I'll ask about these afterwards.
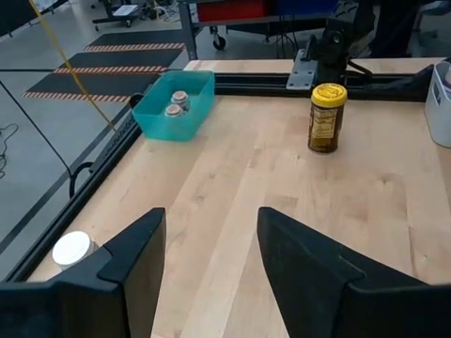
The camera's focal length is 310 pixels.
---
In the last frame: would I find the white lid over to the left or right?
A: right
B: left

B: left

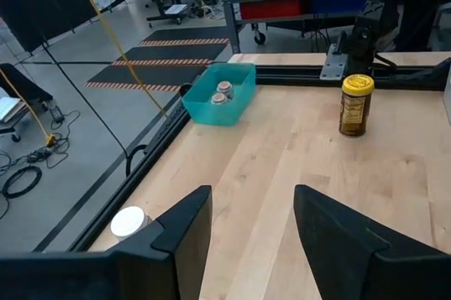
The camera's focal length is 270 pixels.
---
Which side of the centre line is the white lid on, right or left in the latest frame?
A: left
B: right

A: left

